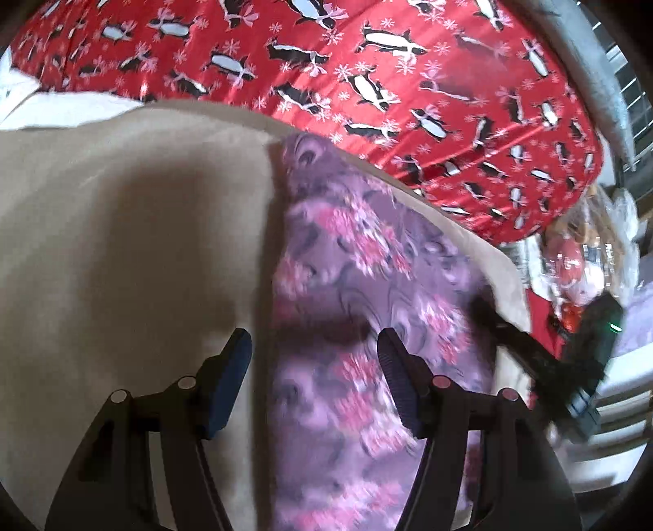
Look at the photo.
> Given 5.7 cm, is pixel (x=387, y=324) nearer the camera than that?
no
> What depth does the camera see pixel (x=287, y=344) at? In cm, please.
11.9 cm
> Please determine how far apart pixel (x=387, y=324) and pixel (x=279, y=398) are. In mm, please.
72 mm
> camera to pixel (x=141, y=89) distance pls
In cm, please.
19.1 cm
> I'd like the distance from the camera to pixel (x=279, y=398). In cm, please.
11.1 cm
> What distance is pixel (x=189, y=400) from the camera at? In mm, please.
65 mm
